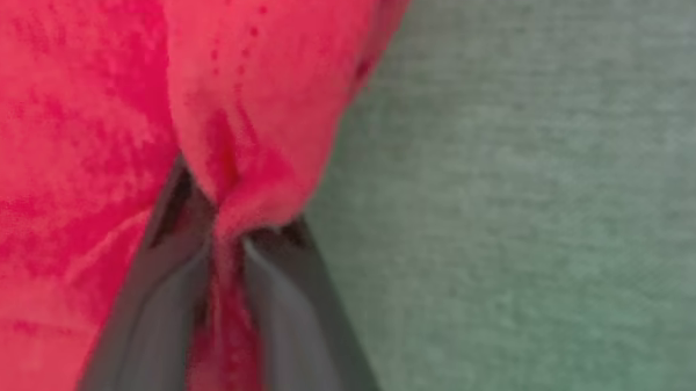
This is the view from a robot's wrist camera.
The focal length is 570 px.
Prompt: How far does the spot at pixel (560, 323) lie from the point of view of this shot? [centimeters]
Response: about 9.3 centimeters

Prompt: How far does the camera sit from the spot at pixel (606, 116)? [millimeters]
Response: about 82 millimeters

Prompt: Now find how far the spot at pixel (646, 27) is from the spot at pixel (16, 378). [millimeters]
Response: about 125 millimeters

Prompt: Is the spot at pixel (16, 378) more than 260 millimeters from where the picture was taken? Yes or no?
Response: no

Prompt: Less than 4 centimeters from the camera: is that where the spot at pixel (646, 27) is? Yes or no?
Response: no

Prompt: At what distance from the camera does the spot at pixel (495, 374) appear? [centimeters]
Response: about 9.7 centimeters

